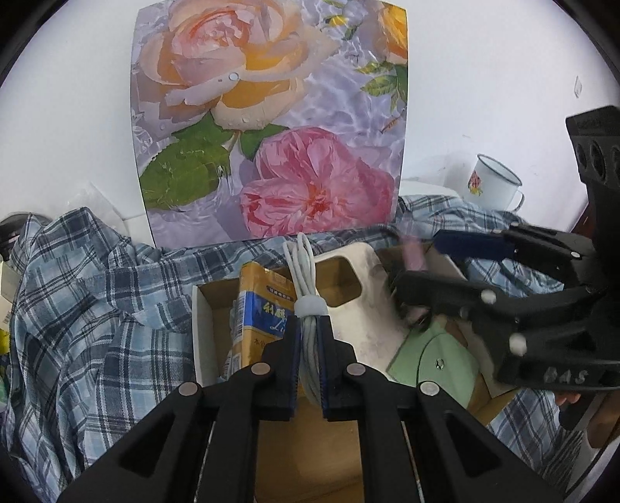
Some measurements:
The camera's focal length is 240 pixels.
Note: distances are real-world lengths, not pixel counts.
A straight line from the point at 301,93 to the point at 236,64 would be 7.0 cm long.
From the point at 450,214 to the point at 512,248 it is 18.1 cm.
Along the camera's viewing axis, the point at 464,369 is 16.1 cm out.
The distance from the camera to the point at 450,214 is 27.7 cm.
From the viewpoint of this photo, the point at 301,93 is 18.7 cm away.
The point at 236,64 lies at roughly 15.6 cm from the camera.
